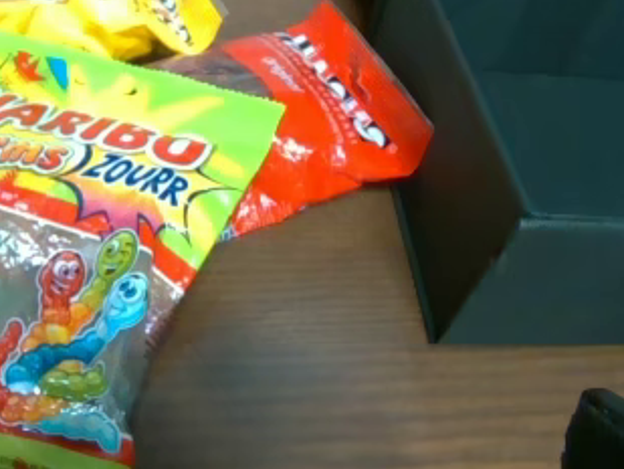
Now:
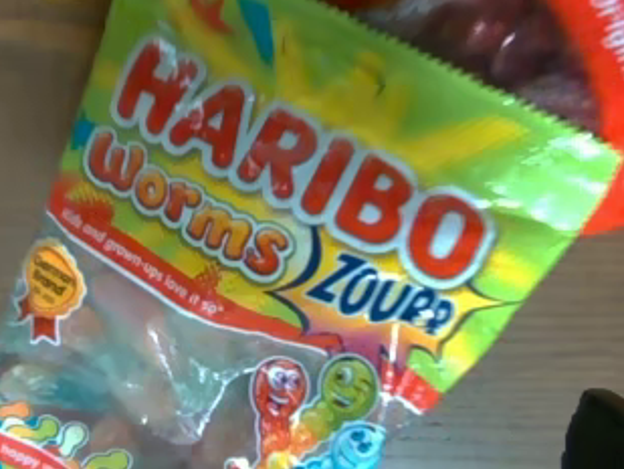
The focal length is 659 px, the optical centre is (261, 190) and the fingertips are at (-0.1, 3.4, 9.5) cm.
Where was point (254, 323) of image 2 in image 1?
[41, 205]
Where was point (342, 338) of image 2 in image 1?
[109, 216]
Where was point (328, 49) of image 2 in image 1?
[102, 76]
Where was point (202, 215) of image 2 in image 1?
[9, 148]
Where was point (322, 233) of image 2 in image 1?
[93, 146]
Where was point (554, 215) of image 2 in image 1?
[251, 136]
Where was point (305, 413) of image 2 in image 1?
[84, 294]
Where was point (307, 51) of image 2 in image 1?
[89, 78]
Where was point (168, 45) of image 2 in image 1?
out of view
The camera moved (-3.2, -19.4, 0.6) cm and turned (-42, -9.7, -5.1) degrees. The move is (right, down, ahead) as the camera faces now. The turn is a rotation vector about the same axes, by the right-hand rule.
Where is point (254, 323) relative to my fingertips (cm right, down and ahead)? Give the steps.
Same point in image 1: (41, 205)
Lens distortion: small
Corrected for the turn = (41, 205) rotated by (42, 9.7, 5.1) degrees = (140, -386)
Parallax in y = -386 - 323 = -709 px
Pixels from centre = -386 - 190 = -576 px
Depth = (focal length * move down - pixels from centre * move ahead) / parallax = (659 * (-19.4) - (-576) * 0.6) / (-709) = (-12784.6 - (-345.6)) / (-709) = -12439 / (-709) = 17.5 cm
Right of the camera = (x - centre x) * depth / focal length = (254 - 261) * 17.5 / 659 = -0.2 cm
Down from the camera = (y - centre y) * depth / focal length = (323 - 190) * 17.5 / 659 = 3.5 cm
From the fingertips = (right, down, depth) - fingertips = (-0.2, 3.5, 17.5) - (-0.1, 3.4, 9.5) = (-0.1, 0.1, 8.0) cm
Is that point where the fingertips would close? no
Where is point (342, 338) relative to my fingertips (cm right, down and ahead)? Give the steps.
Same point in image 1: (109, 216)
Lens distortion: small
Corrected for the turn = (109, 216) rotated by (42, 9.7, 5.1) degrees = (225, -365)
Parallax in y = -365 - 338 = -703 px
Pixels from centre = -365 - 190 = -555 px
Depth = (focal length * move down - pixels from centre * move ahead) / parallax = (659 * (-19.4) - (-555) * 0.6) / (-703) = (-12784.6 - (-333)) / (-703) = -12451.6 / (-703) = 17.7 cm
Right of the camera = (x - centre x) * depth / focal length = (342 - 261) * 17.7 / 659 = 2.2 cm
Down from the camera = (y - centre y) * depth / focal length = (338 - 190) * 17.7 / 659 = 4.0 cm
From the fingertips = (right, down, depth) - fingertips = (2.2, 4.0, 17.7) - (-0.1, 3.4, 9.5) = (2.3, 0.6, 8.2) cm
Is that point where the fingertips would close? no
